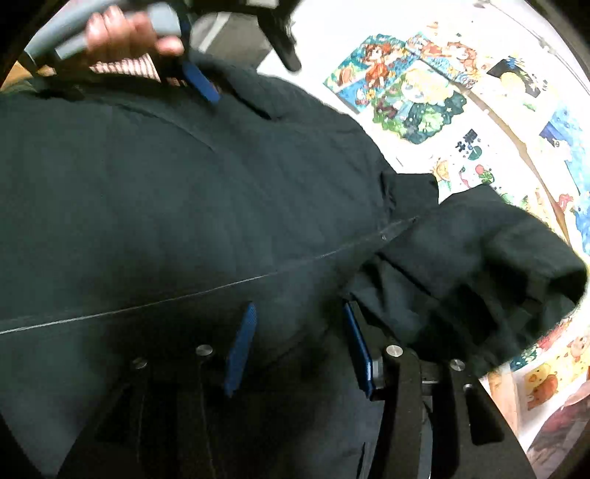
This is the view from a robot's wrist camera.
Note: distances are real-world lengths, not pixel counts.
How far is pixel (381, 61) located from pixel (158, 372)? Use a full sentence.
The segment joining pixel (381, 61) and pixel (158, 372) has a length of 102.5 cm.
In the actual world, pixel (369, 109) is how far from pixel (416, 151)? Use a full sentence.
The real-world distance between pixel (369, 109) and pixel (416, 151) is approximately 24.3 cm.
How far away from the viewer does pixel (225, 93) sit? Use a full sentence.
Pixel (225, 93) is at a depth of 19.8 cm.
